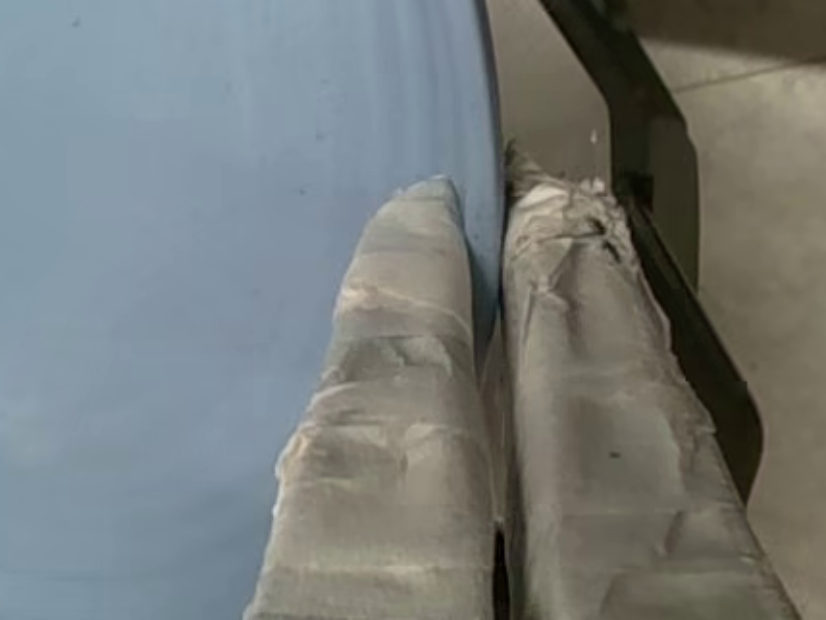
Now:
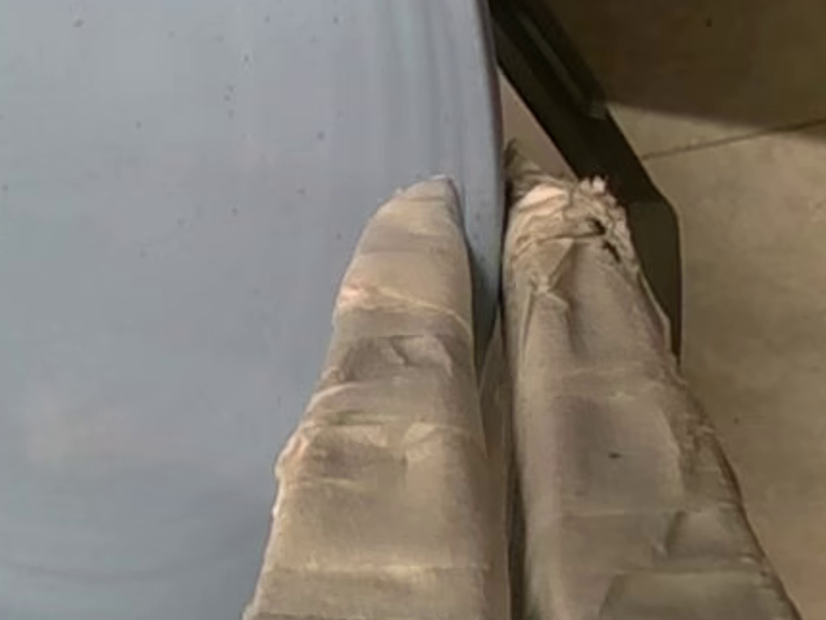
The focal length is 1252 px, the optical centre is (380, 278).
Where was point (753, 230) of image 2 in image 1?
[774, 168]
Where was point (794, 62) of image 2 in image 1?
out of view
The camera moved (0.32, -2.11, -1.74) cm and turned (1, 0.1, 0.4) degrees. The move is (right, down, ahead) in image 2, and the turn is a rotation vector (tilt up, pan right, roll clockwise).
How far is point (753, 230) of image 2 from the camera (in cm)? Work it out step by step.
Same point in image 1: (774, 168)
Lens distortion: small
Without the rotation = (774, 168) rotated by (-1, -0.1, -0.4) degrees = (770, 187)
Shift in y = 187 - 230 = -43 px
Pixels from centre = 187 - 278 = -91 px
Depth = (focal length · move down - pixels from centre · move ahead) / shift = (1252 · (-2.11) - (-91) · (-1.74)) / (-43) = (-2641.72 - 158.34) / (-43) = -2800.06 / (-43) = 65.1 cm
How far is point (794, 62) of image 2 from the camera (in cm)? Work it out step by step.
Same point in image 1: out of view, so can't triangulate
Estimated depth ≈ 61.6 cm
